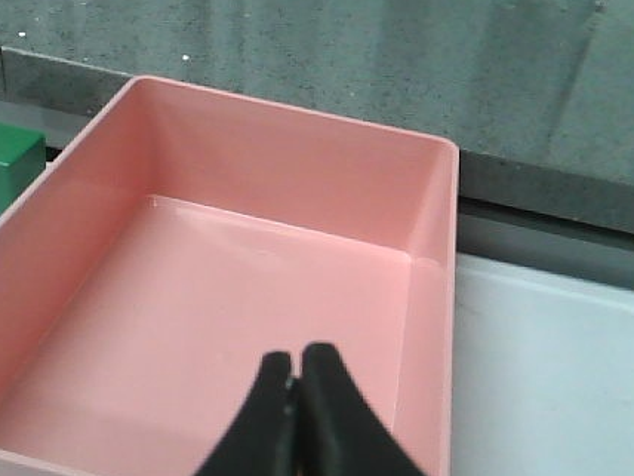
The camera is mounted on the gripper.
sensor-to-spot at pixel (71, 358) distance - 17 inches
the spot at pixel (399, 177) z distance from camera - 21 inches
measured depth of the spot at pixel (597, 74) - 27 inches
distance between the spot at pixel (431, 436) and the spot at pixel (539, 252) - 11 inches
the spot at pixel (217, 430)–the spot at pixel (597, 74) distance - 19 inches
